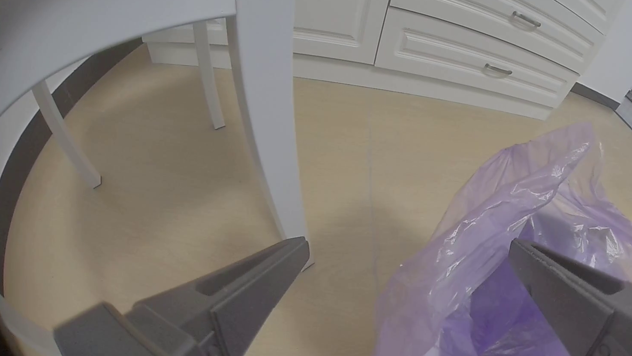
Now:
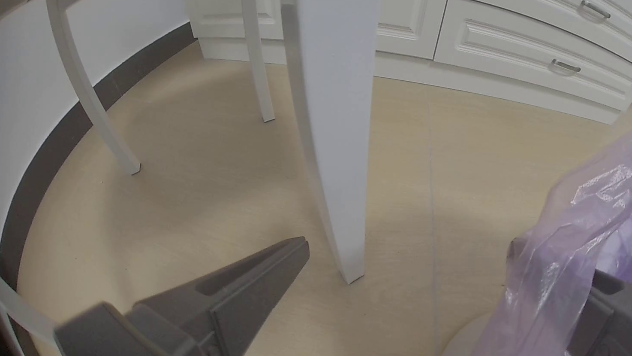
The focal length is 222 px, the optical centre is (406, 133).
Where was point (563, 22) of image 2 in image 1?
[495, 30]
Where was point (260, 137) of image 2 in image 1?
[212, 144]
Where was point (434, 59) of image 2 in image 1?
[375, 65]
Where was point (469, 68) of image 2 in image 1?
[408, 72]
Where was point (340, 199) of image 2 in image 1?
[283, 197]
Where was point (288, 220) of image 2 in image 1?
[244, 220]
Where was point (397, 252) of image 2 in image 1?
[341, 242]
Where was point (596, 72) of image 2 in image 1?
[527, 75]
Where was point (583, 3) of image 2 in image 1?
[514, 14]
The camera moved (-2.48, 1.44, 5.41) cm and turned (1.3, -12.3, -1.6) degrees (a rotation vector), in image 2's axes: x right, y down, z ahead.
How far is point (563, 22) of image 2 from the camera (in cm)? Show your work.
Match in image 1: (495, 30)
Lens distortion: too large to triangulate
Depth ≈ 47.5 cm
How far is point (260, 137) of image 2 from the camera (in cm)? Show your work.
Match in image 1: (212, 144)
Lens distortion: too large to triangulate
Depth ≈ 40.4 cm
